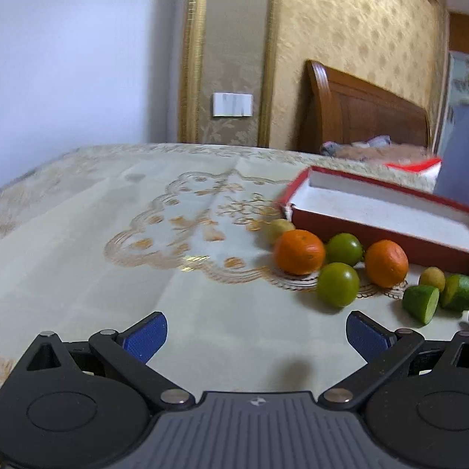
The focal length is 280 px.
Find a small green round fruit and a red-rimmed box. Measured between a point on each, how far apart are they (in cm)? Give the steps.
Small green round fruit: at (337, 288), depth ≈ 19.9 cm
Red-rimmed box: at (440, 232), depth ≈ 34.5 cm
Offset across the image ≈ 21.7 cm
Depth offset = 34.5 − 19.9 = 14.6 cm
Distance = √(offset across the image² + depth offset²) = √(21.7² + 14.6²) = 26.2 cm
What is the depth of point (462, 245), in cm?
32.1
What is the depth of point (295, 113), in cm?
120.3
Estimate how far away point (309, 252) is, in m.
0.230
